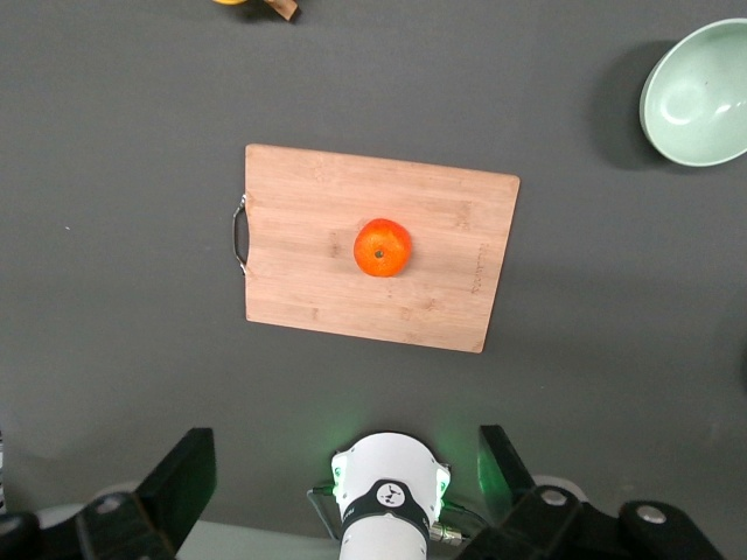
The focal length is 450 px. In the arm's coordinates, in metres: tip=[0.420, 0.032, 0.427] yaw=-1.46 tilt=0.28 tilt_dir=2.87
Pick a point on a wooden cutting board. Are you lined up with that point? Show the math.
Wooden cutting board: at (309, 198)
Going straight down, the gripper lands at: (403, 219)
Offset right in the image: about -0.115 m
Offset up in the image: about 0.026 m
Image right, in the arm's axes = (cos(yaw), sin(yaw)) = (cos(-1.46), sin(-1.46)) = (0.111, -0.994)
Image up, in the arm's axes = (-sin(yaw), cos(yaw)) = (0.994, 0.111)
Move = offset right * image right + offset up * image up = -0.115 * (0.111, -0.994) + 0.026 * (0.994, 0.111) = (0.013, 0.117) m
New position = tip + move = (0.420, 0.032) + (0.013, 0.117) = (0.433, 0.149) m
Length of the move = sqrt(0.013^2 + 0.117^2) = 0.118 m
Lined up (within 0.02 m)? 0.118 >= 0.02, so no
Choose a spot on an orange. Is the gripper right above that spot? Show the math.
Orange: at (382, 247)
Going straight down, the gripper lands at: (403, 219)
Offset right in the image: about -0.020 m
Offset up in the image: about -0.021 m
Image right, in the arm's axes = (cos(yaw), sin(yaw)) = (cos(-1.46), sin(-1.46)) = (0.111, -0.994)
Image up, in the arm's axes = (-sin(yaw), cos(yaw)) = (0.994, 0.111)
Move = offset right * image right + offset up * image up = -0.020 * (0.111, -0.994) + (-0.021) * (0.994, 0.111) = (-0.023, 0.018) m
New position = tip + move = (0.420, 0.032) + (-0.023, 0.018) = (0.397, 0.050) m
Length of the move = sqrt((-0.023)^2 + 0.018^2) = 0.029 m
Lined up (within 0.02 m)? 0.029 >= 0.02, so no
